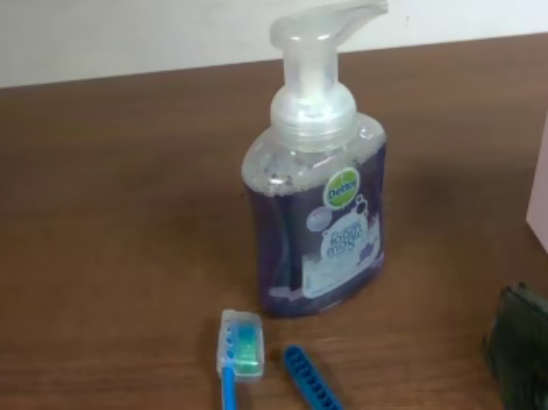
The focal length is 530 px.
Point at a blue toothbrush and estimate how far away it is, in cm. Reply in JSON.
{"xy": [242, 341], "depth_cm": 27.8}
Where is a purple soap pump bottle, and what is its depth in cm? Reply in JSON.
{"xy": [314, 158], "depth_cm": 25.5}
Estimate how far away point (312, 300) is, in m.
0.296
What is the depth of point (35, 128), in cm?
55.5
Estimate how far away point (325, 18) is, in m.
0.243
